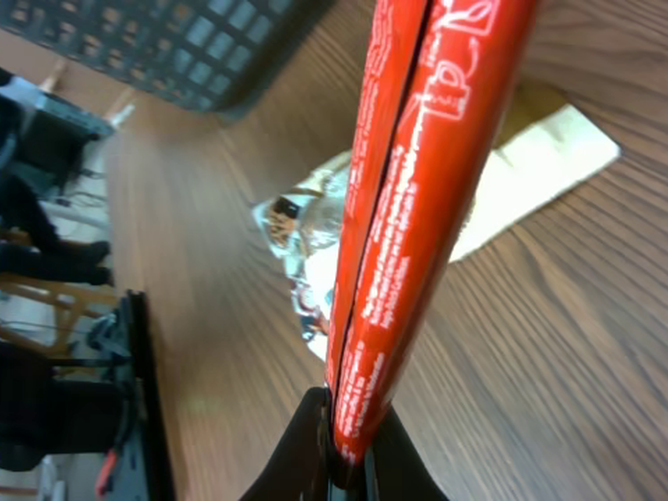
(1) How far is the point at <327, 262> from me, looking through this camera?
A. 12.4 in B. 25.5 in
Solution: A
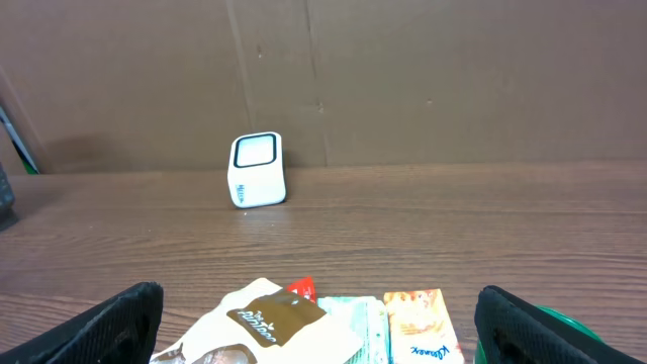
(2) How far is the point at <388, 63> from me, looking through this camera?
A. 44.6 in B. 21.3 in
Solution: B
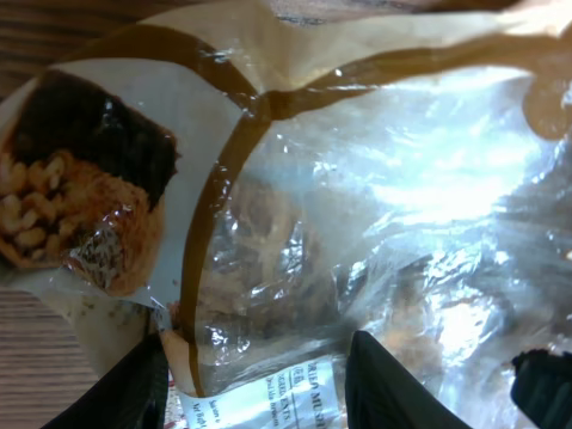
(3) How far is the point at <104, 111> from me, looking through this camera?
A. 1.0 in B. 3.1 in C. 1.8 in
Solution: B
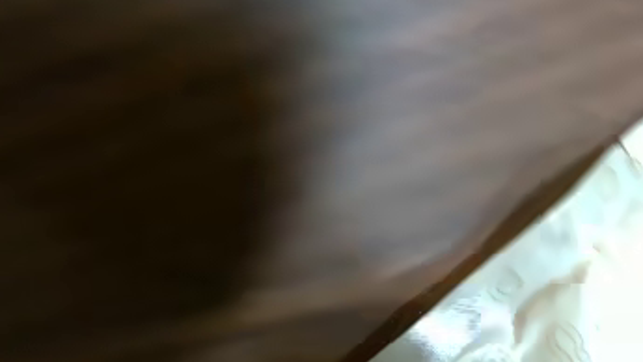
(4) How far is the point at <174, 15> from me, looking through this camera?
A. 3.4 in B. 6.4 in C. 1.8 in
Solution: A
